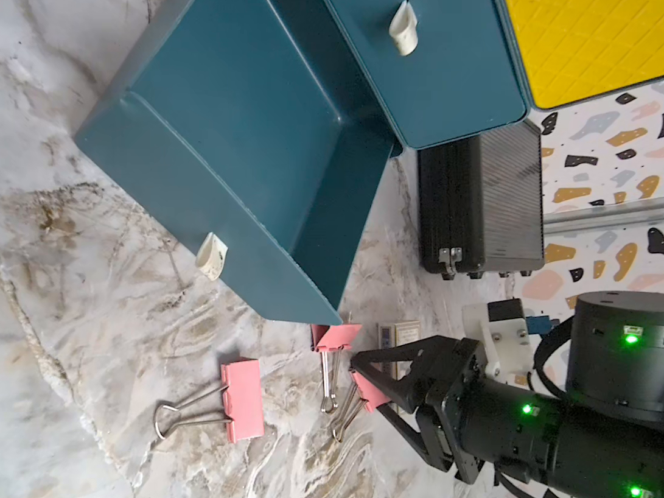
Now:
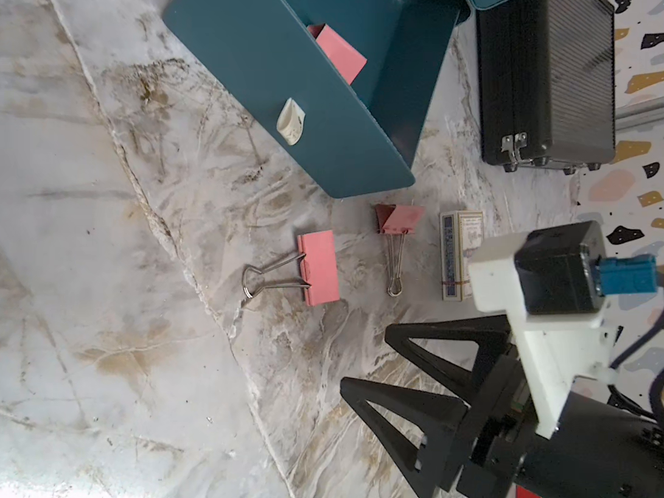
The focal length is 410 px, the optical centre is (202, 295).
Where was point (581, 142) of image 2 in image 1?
[512, 255]
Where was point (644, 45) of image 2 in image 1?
[567, 164]
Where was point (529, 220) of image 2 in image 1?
[468, 321]
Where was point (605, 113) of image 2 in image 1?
[535, 219]
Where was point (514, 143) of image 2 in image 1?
[450, 256]
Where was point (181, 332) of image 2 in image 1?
[72, 489]
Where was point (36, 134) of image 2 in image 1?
out of view
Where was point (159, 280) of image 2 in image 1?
[47, 431]
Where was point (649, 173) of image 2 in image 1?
[575, 277]
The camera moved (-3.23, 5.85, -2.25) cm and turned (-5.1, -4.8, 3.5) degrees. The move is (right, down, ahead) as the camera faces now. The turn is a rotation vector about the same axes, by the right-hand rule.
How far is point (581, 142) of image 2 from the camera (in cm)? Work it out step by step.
Same point in image 1: (512, 255)
Lens distortion: small, but non-square pixels can throw off triangulation
Depth ≈ 49.8 cm
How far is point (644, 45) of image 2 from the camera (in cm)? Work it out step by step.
Same point in image 1: (567, 164)
Lens distortion: small, but non-square pixels can throw off triangulation
Depth ≈ 62.0 cm
